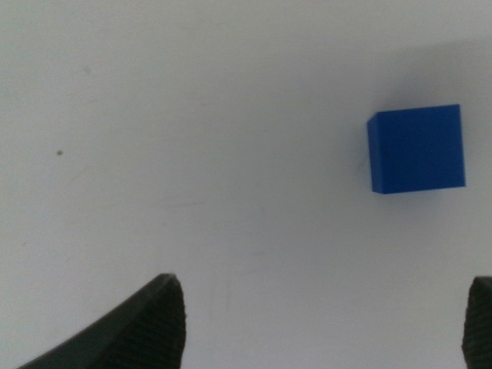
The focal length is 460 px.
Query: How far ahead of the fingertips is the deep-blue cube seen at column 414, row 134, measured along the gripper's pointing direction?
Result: 16.2 cm.
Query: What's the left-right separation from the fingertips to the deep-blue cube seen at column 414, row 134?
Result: Right by 5.8 cm.
